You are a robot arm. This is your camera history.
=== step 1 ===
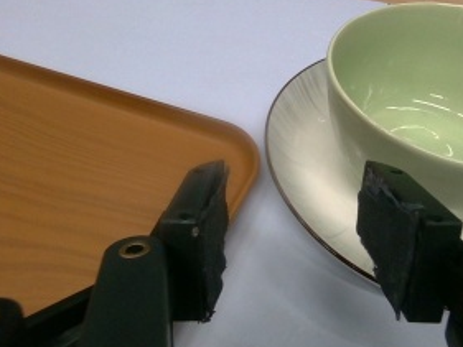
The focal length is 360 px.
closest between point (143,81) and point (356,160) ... point (356,160)
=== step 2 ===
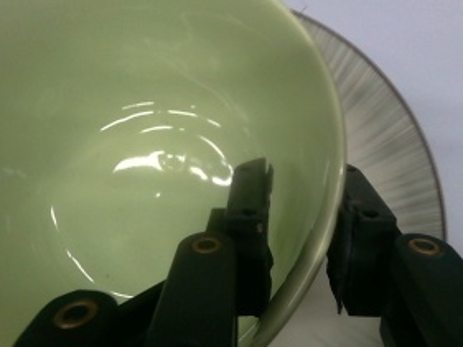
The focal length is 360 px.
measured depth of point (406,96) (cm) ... 16.6
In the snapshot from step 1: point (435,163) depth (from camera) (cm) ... 12.5
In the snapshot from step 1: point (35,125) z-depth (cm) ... 25.5
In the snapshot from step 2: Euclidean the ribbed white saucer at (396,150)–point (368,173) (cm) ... 1.4
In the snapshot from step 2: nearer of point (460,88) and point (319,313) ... point (319,313)
